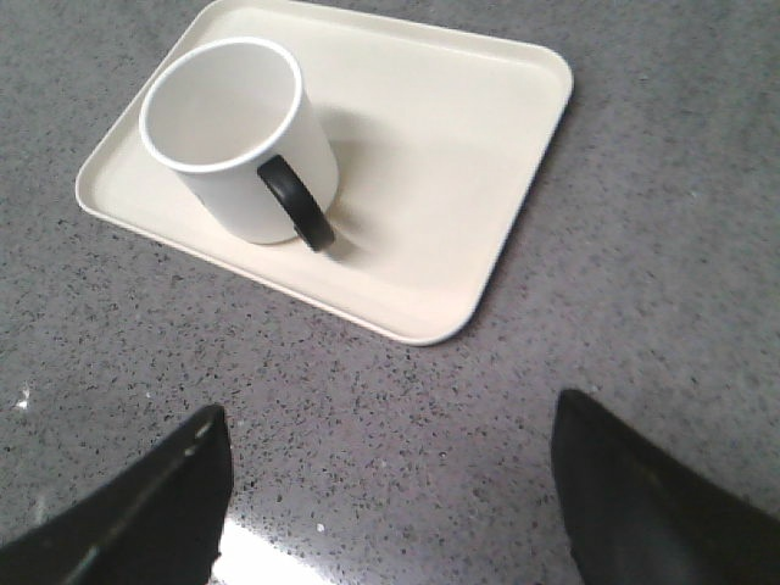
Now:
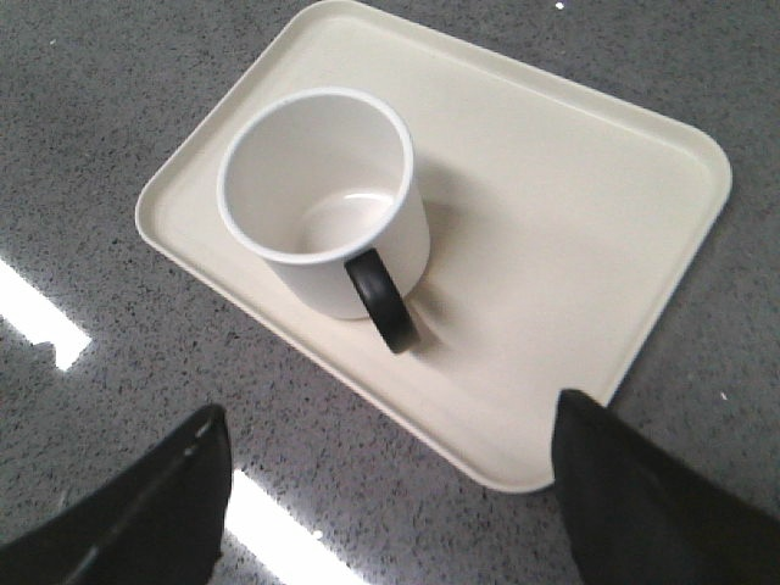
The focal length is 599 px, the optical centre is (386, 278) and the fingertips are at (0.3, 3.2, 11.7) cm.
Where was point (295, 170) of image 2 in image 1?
[211, 117]
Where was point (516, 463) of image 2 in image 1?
[431, 323]
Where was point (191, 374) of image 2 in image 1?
[143, 315]
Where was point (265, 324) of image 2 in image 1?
[205, 259]
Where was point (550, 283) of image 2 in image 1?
[440, 185]
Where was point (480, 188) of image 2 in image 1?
[376, 122]
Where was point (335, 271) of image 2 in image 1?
[252, 182]
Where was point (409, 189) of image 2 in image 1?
[302, 100]
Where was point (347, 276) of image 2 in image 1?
[262, 181]
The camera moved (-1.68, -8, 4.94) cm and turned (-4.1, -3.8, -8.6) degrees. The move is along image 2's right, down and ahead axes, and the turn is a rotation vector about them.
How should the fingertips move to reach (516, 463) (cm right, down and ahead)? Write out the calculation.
In image 1: (431, 323)
Lens distortion: small
Corrected for the turn = (431, 323) rotated by (4.1, 3.8, 8.6) degrees = (467, 290)
Shift in y = 290 - 463 = -173 px
Pixels from centre = 290 - 278 = 12 px
Depth = (focal length * move down - pixels from centre * move ahead) / shift = (599 * (-8) - 12 * 4.94) / (-173) = (-4792 - 59.28) / (-173) = -4851.28 / (-173) = 28.0 cm
Right of the camera = (x - centre x) * depth / focal length = (516 - 386) * 28.0 / 599 = 6.1 cm
Down from the camera = (y - centre y) * depth / focal length = (463 - 278) * 28.0 / 599 = 8.6 cm
Offset = (right, down, depth) - fingertips = (6.1, 8.6, 28.0) - (0.3, 3.2, 11.7) = (5.8, 5.4, 16.3) cm
Would the fingertips close on that exact spot? no
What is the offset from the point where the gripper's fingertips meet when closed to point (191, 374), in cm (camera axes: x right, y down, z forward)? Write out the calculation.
In image 1: (143, 315)
Lens distortion: small
Corrected for the turn = (143, 315) rotated by (4.1, 3.8, 8.6) degrees = (188, 239)
Shift in y = 239 - 374 = -135 px
Pixels from centre = 239 - 278 = -39 px
Depth = (focal length * move down - pixels from centre * move ahead) / shift = (599 * (-8) - (-39) * 4.94) / (-135) = (-4792 - (-192.66)) / (-135) = -4599.34 / (-135) = 34.1 cm
Right of the camera = (x - centre x) * depth / focal length = (191 - 386) * 34.1 / 599 = -11.1 cm
Down from the camera = (y - centre y) * depth / focal length = (374 - 278) * 34.1 / 599 = 5.5 cm
Offset = (right, down, depth) - fingertips = (-11.1, 5.5, 34.1) - (0.3, 3.2, 11.7) = (-11.4, 2.3, 22.4) cm
Would the fingertips close on that exact spot? no
